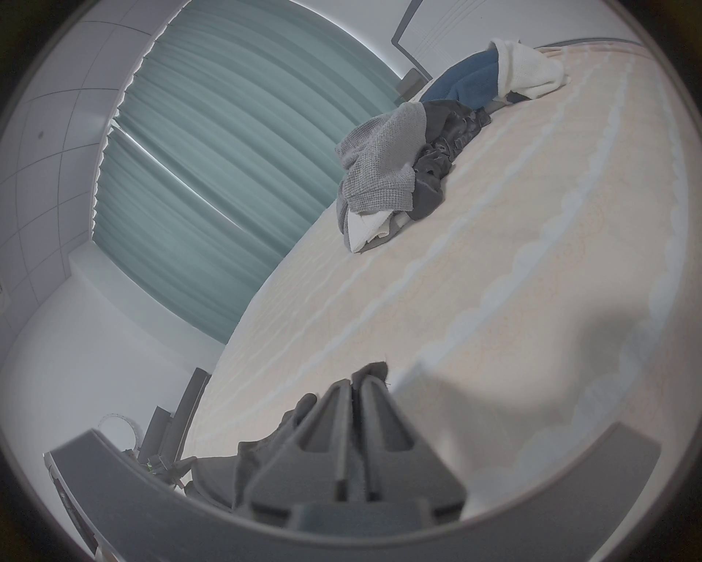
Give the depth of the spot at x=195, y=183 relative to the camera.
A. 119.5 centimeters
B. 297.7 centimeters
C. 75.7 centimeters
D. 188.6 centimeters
A

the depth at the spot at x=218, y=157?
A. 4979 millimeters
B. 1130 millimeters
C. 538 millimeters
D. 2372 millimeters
B

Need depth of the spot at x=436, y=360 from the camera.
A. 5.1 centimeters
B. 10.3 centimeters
B

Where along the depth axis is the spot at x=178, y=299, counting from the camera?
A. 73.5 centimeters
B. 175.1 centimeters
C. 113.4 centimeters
B

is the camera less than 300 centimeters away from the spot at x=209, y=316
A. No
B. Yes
B

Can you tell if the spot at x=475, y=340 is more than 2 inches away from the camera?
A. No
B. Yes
B

